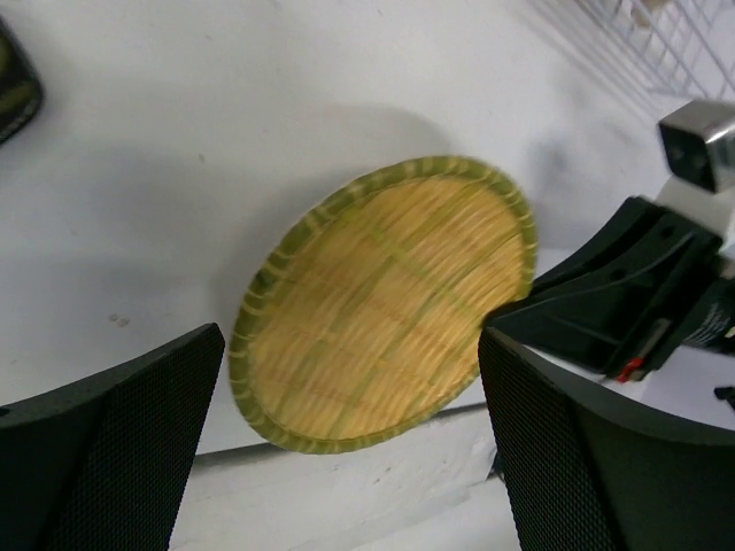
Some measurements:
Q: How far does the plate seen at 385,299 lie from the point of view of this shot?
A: Somewhere near 23.2 cm.
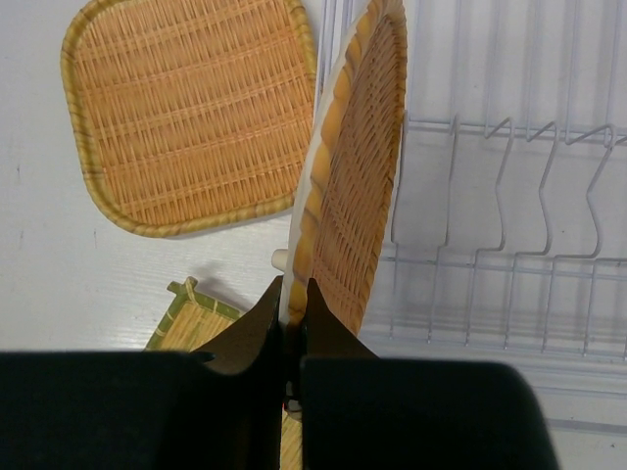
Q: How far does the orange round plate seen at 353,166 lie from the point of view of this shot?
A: Somewhere near 16.7 cm.
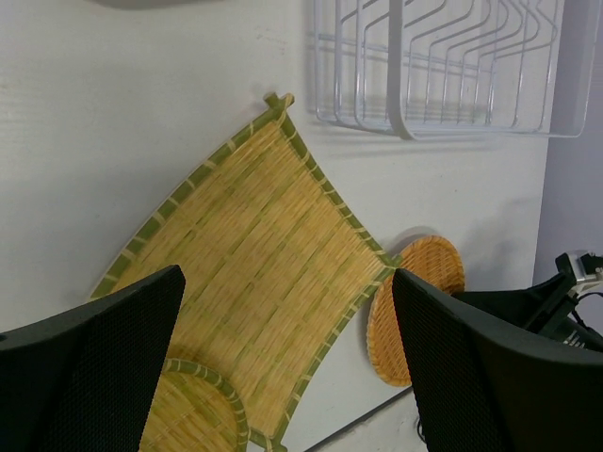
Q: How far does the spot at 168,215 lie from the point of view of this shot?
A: Somewhere near 24.7 cm.
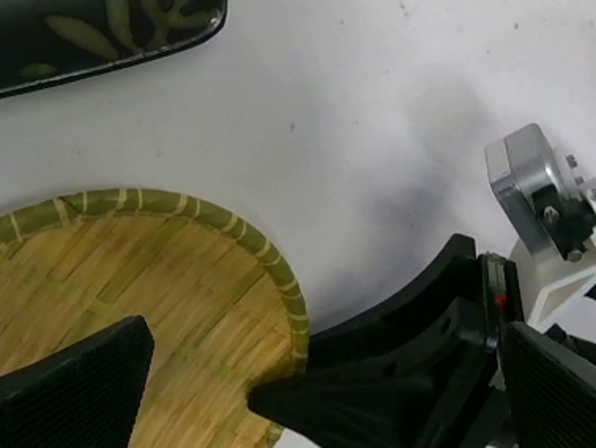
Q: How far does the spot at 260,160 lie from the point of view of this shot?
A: Somewhere near 27.6 cm.
